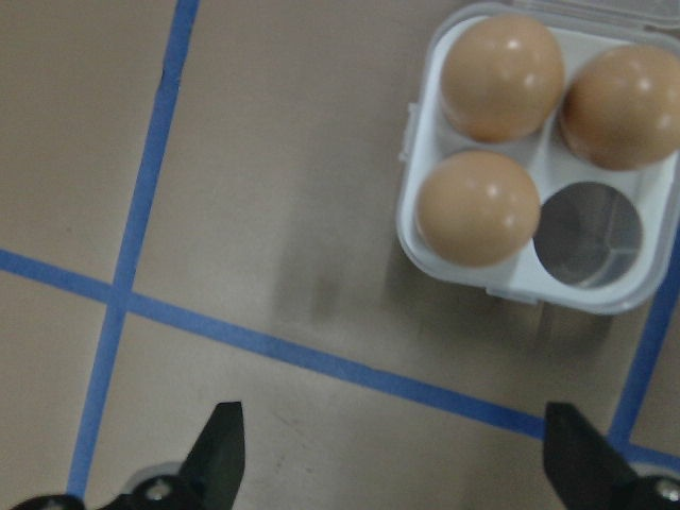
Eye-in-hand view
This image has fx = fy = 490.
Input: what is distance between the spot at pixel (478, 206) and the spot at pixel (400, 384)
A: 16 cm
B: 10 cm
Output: B
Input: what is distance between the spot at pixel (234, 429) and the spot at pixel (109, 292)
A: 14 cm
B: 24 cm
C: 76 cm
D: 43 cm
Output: A
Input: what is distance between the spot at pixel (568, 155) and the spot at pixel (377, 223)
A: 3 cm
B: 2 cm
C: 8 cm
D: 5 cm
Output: C
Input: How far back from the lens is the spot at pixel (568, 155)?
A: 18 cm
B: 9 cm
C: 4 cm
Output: A
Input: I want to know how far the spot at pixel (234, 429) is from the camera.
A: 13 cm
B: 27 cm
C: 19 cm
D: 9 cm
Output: A
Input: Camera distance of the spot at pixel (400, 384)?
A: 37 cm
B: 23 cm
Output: B
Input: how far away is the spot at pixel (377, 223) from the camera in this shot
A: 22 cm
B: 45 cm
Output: A
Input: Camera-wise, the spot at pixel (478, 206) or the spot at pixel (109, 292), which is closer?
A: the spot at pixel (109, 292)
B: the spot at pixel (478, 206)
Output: B
